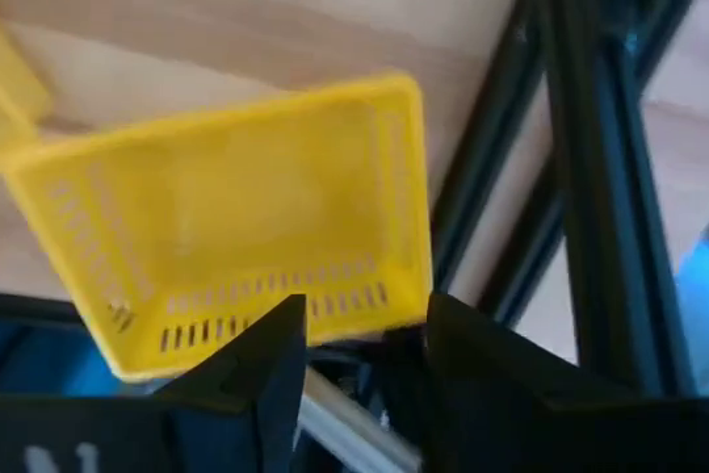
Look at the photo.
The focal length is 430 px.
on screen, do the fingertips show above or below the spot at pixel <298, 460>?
above
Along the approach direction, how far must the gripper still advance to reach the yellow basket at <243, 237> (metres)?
0.111
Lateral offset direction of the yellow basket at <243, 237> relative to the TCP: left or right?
left
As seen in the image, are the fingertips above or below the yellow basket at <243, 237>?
below
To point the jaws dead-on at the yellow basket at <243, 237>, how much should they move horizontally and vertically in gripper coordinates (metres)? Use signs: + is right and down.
[-0.054, 0.021]
